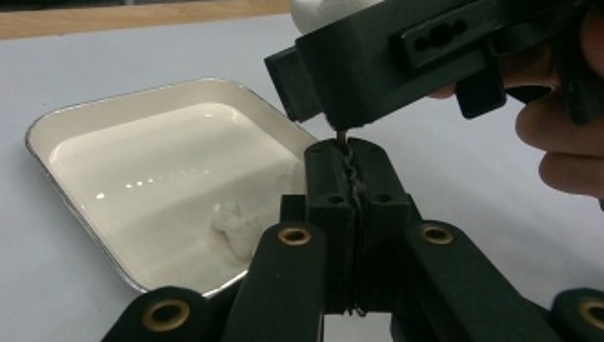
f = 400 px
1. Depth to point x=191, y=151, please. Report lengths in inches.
10 inches, roughly.
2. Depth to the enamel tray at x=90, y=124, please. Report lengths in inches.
10 inches, roughly.
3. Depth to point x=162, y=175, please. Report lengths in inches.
9 inches, roughly.
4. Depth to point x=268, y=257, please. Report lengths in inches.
3 inches, roughly.
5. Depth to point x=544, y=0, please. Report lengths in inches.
3 inches, roughly.
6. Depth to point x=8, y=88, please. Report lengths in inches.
10 inches, roughly.
